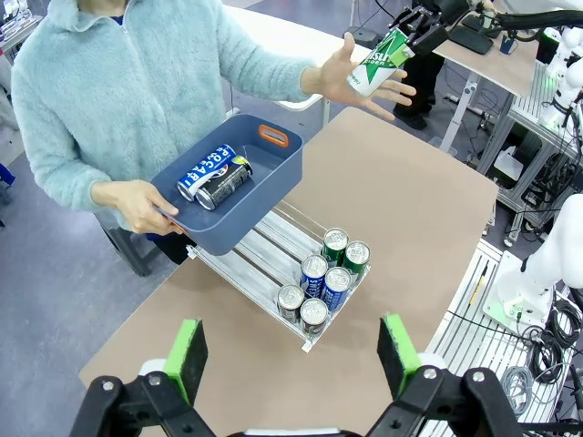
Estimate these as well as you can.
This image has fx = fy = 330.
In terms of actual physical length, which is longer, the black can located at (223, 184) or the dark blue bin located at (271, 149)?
The dark blue bin
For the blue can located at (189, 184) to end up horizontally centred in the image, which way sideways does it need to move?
Right
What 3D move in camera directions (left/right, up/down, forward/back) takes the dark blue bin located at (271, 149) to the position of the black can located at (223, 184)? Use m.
Left: 0.089 m, then down: 0.089 m, then back: 0.095 m
